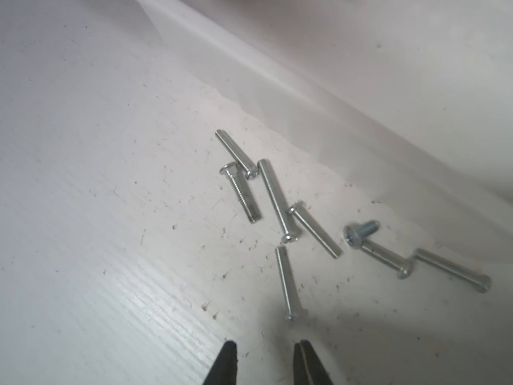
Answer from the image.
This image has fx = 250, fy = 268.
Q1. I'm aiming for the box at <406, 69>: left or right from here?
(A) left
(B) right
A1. B

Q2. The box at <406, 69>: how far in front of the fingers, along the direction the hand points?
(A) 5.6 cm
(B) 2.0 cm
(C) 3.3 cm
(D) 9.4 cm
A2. D

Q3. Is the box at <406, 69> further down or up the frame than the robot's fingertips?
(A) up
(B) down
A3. A

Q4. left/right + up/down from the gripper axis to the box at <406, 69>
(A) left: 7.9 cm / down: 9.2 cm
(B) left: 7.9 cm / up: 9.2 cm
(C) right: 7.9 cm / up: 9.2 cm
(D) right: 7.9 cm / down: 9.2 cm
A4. C

